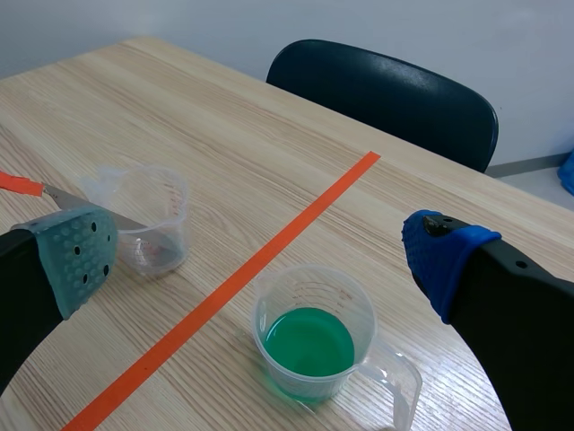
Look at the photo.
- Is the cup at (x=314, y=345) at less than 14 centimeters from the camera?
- no
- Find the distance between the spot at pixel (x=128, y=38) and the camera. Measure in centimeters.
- Estimated at 82.3 centimeters.
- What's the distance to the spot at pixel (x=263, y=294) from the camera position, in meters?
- About 0.282 meters from the camera.
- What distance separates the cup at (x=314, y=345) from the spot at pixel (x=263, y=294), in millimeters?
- I get 69 millimeters.
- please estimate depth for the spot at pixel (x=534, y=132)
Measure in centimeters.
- I'd estimate 148.2 centimeters.
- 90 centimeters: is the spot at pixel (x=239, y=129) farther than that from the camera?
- no
